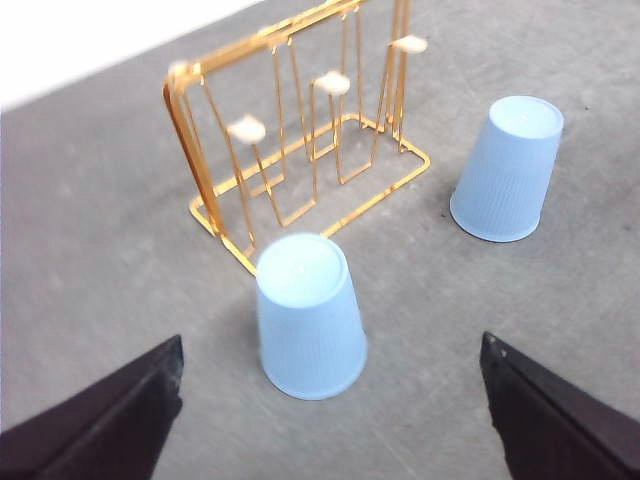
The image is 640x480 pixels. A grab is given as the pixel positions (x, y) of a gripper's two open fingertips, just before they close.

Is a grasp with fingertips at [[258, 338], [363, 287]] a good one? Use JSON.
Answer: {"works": true}

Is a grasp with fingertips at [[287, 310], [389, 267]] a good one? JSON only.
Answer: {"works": false, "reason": "finger_hits_object"}

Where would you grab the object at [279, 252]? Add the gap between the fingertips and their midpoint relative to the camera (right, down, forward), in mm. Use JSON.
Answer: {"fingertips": [[244, 318], [367, 296]], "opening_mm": 81, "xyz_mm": [-17, 44, 295]}

